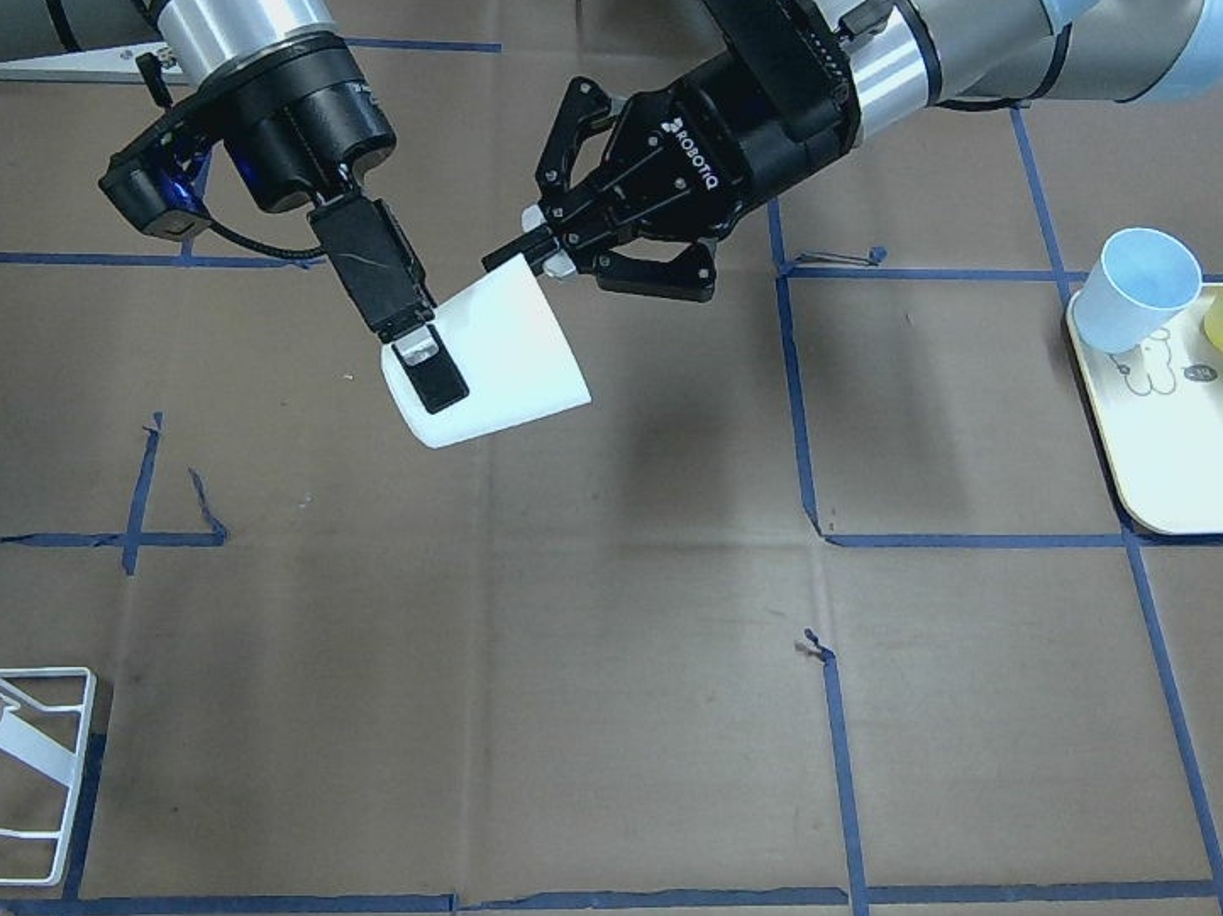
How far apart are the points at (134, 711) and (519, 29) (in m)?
0.676
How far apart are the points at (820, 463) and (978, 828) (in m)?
0.273
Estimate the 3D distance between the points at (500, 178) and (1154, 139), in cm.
60.0
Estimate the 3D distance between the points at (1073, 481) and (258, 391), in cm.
62.6
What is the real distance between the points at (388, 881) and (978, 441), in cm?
53.1
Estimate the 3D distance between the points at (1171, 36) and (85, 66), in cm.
86.5
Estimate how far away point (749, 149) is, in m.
0.553
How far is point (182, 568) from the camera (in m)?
0.833
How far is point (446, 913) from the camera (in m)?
0.729
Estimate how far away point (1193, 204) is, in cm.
103.9
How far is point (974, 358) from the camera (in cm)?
95.0
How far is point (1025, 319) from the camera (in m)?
0.975
